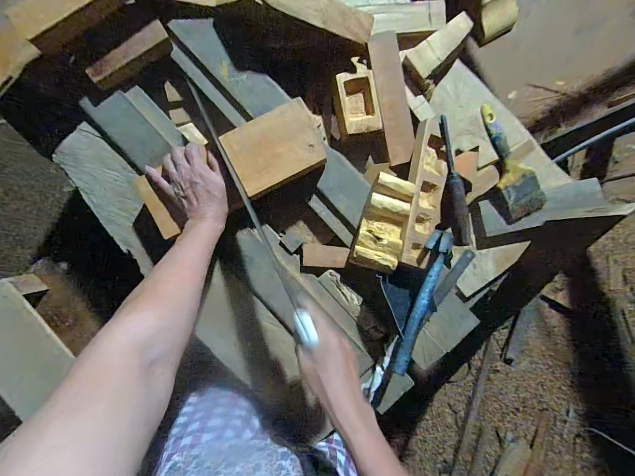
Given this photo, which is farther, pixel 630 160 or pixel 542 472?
pixel 630 160

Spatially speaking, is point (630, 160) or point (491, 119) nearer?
point (491, 119)

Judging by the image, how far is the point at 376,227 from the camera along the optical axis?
0.463 m

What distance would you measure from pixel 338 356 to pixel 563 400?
143.5cm

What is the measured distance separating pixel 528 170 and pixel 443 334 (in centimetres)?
32.5

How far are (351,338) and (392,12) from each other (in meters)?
0.602

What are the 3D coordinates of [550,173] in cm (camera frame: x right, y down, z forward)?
(44.3, -12.4, 54.8)

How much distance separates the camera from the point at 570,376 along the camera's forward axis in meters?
1.180

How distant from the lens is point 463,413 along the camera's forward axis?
121.1 cm

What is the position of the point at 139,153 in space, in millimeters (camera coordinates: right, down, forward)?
(-303, -144, 489)

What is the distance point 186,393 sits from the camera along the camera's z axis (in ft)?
1.923

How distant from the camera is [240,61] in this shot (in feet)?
1.583

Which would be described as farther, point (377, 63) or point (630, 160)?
point (630, 160)

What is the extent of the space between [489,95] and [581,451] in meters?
1.545

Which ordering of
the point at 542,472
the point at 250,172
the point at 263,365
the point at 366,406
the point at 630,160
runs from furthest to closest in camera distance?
the point at 630,160
the point at 542,472
the point at 263,365
the point at 250,172
the point at 366,406

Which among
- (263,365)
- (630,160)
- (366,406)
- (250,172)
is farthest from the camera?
(630,160)

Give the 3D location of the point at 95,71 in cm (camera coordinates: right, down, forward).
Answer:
(-34.9, -26.2, 45.3)

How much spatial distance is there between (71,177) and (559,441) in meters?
1.887

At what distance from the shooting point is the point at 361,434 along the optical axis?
12.21 inches

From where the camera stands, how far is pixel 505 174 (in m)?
0.505

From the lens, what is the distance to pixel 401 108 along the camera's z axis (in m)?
0.504

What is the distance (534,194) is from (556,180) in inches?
3.21

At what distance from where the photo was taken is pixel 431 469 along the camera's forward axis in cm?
118.1
